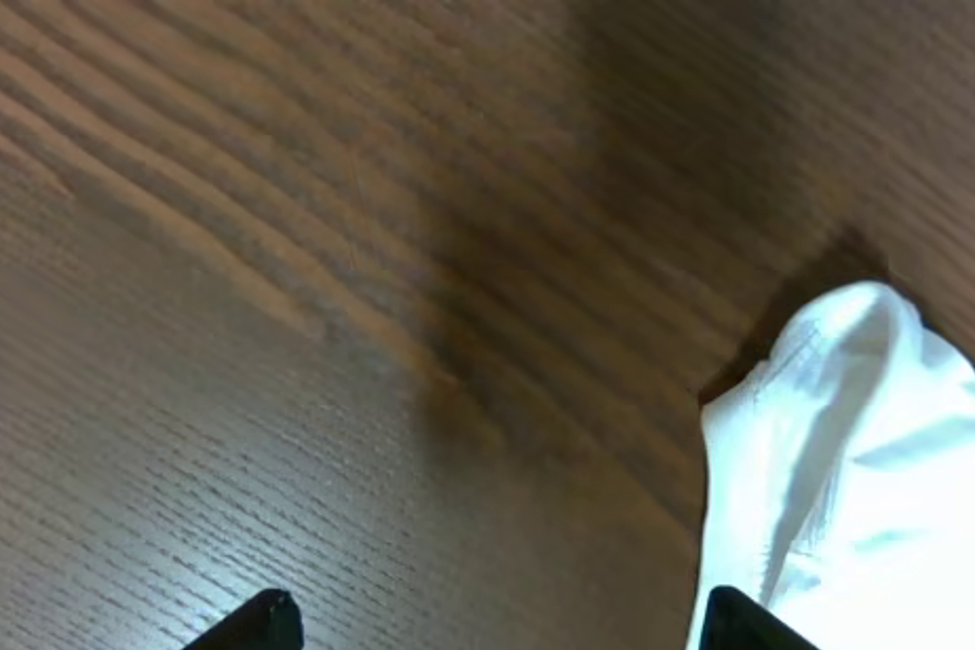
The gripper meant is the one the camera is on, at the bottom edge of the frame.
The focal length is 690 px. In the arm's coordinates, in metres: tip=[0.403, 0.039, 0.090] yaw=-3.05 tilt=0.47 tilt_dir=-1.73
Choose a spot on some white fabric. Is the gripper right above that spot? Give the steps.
White fabric: pixel (931, 526)
Spot straight below the gripper: (441, 500)
Gap right in the image ≈ 0.151 m
Gap up in the image ≈ -0.010 m
Image right, in the arm's axes = (cos(yaw), sin(yaw)) = (cos(-3.05), sin(-3.05)) = (-0.996, -0.091)
Image up, in the arm's axes = (-sin(yaw), cos(yaw)) = (0.091, -0.996)
Move = gap right × image right + gap up × image up = 0.151 × (-0.996, -0.091) + (-0.010) × (0.091, -0.996) = (-0.151, -0.004) m
Goal = tip + move = (0.403, 0.039) + (-0.151, -0.004) = (0.252, 0.035) m
Distance to move = √((-0.151)² + (-0.004)²) = 0.151 m
Lined up (within 0.02 m)? 0.151 ≥ 0.02, so no
